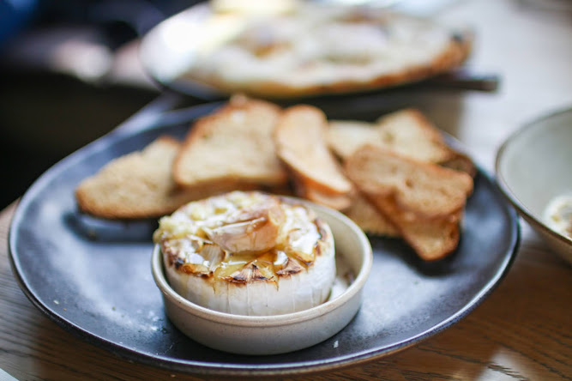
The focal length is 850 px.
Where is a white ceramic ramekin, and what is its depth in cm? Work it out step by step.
Location: (277, 325)
Edges: (183, 332), (368, 274)
Span in pixels = sqrt((368 - 183)^2 + (332 - 274)^2) = 194 px
Actual span: about 10.8 cm
Depth = focal length * actual span / span in pixels = 850 * 10.8 / 194 = 47.3 cm
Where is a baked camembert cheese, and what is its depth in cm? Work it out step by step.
Location: (248, 253)
Edges: (153, 239), (334, 265)
Span in pixels = sqrt((334 - 153)^2 + (265 - 239)^2) = 183 px
Actual span: about 10.4 cm
Depth = focal length * actual span / span in pixels = 850 * 10.4 / 183 = 48.3 cm
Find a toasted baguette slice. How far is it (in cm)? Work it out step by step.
Location: (137, 184)
Edges: (77, 198), (233, 184)
Span in pixels = sqrt((233 - 77)^2 + (198 - 184)^2) = 157 px
Actual span: about 11.8 cm
Depth = focal length * actual span / span in pixels = 850 * 11.8 / 157 = 63.9 cm
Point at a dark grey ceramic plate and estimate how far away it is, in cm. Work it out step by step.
Location: (133, 304)
Edges: (13, 259), (490, 290)
Span in pixels = sqrt((490 - 13)^2 + (290 - 259)^2) = 478 px
Actual span: about 30.0 cm
Depth = focal length * actual span / span in pixels = 850 * 30.0 / 478 = 53.3 cm
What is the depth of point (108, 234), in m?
0.60
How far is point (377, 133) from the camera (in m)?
0.71
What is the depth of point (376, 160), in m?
0.62
